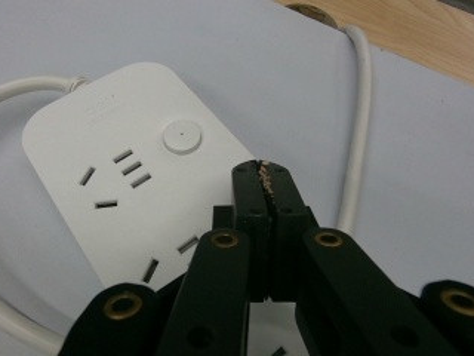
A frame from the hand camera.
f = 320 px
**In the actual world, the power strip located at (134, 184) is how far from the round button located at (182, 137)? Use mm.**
25 mm

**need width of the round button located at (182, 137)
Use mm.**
15 mm

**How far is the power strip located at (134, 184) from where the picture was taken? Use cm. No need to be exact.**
11 cm

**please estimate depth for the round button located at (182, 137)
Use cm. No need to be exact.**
12 cm

